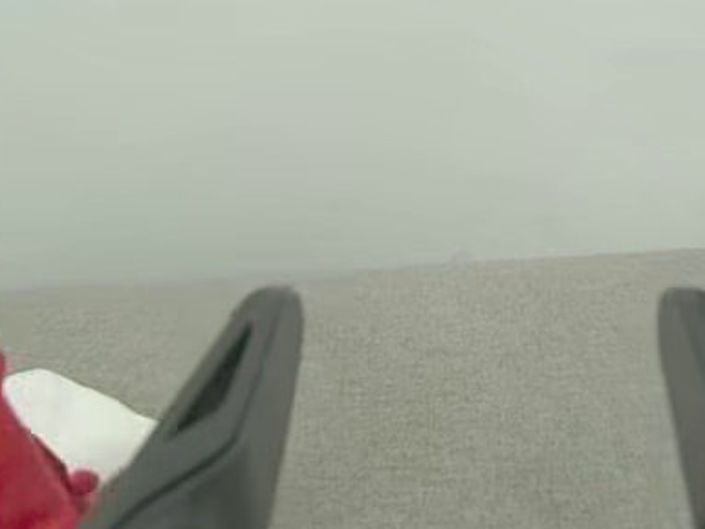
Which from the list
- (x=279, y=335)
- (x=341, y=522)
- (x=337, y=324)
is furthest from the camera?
(x=337, y=324)

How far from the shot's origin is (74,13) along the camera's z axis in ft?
2.141

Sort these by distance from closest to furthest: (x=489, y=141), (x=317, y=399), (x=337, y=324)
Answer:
(x=317, y=399), (x=337, y=324), (x=489, y=141)

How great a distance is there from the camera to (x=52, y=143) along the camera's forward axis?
0.701 metres

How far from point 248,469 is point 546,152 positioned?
0.607 metres

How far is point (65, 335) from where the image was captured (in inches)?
19.26

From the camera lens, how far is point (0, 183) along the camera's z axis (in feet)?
2.368

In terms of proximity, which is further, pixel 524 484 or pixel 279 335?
pixel 524 484

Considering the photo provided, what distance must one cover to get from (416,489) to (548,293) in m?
0.166

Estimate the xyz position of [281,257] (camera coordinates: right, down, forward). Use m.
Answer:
(-0.056, -0.007, 0.726)

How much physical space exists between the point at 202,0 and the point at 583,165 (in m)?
0.301

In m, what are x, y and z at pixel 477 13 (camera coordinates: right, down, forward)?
(0.087, -0.177, 0.623)

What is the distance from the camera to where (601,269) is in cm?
49.9

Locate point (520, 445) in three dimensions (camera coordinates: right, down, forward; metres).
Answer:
(0.068, 0.073, 0.357)

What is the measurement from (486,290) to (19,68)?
15.63 inches

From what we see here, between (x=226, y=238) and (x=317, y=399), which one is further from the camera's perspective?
(x=226, y=238)

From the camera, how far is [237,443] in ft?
0.293

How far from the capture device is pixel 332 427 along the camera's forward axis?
38.2 cm

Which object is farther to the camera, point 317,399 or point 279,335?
point 317,399

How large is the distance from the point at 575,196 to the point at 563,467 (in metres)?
0.374

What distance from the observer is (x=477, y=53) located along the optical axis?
2.088ft

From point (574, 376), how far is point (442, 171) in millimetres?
311

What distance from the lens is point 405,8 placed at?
627 mm
